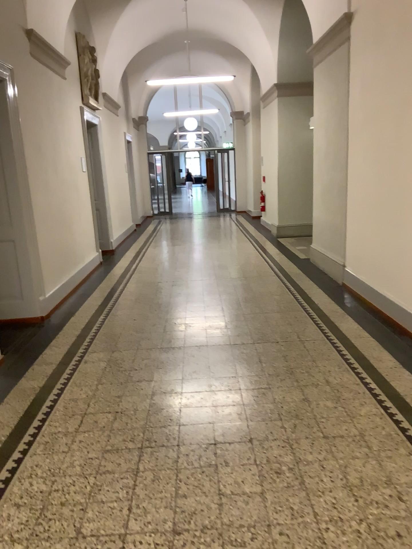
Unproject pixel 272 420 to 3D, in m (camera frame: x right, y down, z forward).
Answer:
(0.39, 0.87, 2.69)

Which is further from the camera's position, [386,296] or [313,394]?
[386,296]

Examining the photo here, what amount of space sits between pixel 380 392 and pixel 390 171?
216 centimetres

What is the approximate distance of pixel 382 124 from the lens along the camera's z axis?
13.7 feet

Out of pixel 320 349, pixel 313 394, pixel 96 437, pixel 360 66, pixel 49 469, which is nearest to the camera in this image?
pixel 49 469

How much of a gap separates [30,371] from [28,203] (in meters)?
1.79

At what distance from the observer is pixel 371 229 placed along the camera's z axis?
4.53 meters

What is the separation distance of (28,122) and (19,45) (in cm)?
72

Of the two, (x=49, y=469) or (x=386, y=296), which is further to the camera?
(x=386, y=296)

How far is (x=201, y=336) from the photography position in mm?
4098

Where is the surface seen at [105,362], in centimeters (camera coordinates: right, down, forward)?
(-81, 71, 363)

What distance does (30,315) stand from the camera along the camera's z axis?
470cm

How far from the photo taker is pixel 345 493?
2068mm

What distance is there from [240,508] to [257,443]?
49cm

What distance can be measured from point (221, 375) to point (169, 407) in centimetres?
55

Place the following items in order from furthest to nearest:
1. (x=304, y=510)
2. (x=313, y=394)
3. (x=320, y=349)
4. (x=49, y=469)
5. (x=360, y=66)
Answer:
(x=360, y=66) → (x=320, y=349) → (x=313, y=394) → (x=49, y=469) → (x=304, y=510)

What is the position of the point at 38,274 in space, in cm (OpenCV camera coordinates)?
(-175, 2, 475)

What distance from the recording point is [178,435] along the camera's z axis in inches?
102

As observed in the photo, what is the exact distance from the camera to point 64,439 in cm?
259

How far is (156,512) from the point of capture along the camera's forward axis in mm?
2008

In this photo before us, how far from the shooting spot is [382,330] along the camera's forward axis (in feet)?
13.2

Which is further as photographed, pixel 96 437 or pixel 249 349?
pixel 249 349

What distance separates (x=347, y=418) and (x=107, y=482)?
54.8 inches
